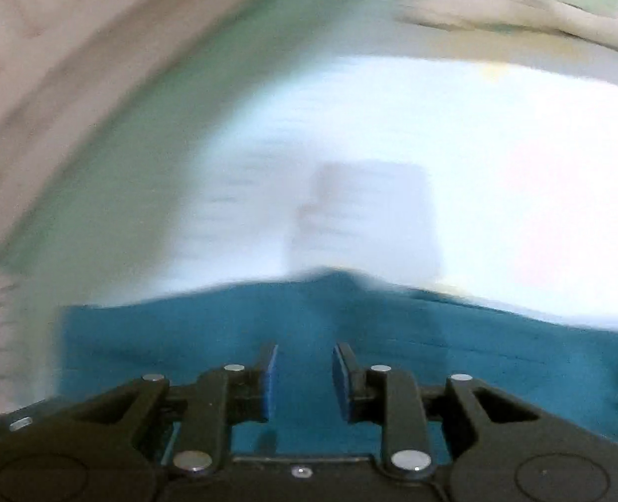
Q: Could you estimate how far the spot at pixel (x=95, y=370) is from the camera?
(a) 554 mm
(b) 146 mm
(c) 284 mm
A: (c)
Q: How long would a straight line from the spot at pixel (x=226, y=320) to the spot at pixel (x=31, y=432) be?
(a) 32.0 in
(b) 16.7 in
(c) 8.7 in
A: (c)
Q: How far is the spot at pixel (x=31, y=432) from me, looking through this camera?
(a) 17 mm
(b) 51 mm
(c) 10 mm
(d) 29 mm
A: (b)
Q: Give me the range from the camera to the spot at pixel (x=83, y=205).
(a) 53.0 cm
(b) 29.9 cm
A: (a)
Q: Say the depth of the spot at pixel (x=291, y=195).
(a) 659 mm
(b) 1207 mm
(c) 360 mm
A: (c)
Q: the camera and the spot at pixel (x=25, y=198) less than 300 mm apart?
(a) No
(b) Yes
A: (a)
